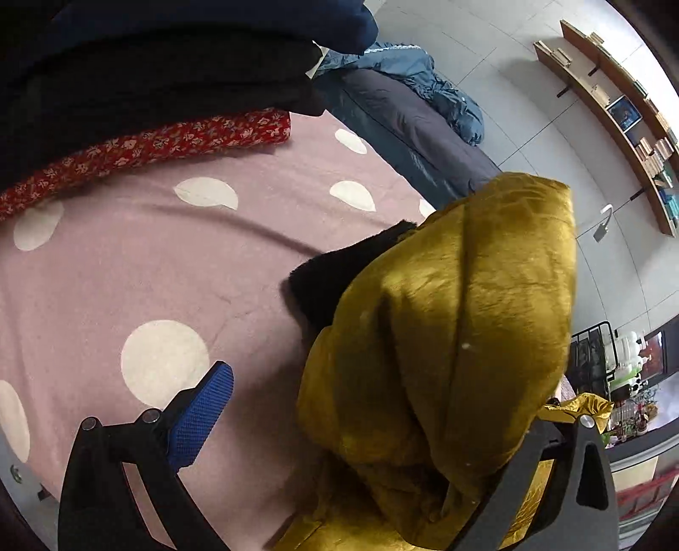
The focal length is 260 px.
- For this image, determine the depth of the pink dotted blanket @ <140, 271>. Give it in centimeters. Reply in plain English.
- The pink dotted blanket @ <140, 271> is at a depth of 16.9cm.
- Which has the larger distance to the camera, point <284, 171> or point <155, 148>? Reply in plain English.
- Of the pair point <284, 171> and point <155, 148>, the one farther out is point <284, 171>.
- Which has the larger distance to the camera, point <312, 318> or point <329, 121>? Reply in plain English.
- When point <312, 318> and point <329, 121> are compared by camera distance, the farther is point <329, 121>.
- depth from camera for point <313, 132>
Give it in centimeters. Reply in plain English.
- In camera coordinates, point <313, 132> has a depth of 38.2cm.
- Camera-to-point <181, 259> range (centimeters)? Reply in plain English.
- The camera sees point <181, 259> at a depth of 19.4cm.
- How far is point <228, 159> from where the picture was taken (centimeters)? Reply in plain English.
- The distance between the lens and point <228, 159> is 26.5cm.
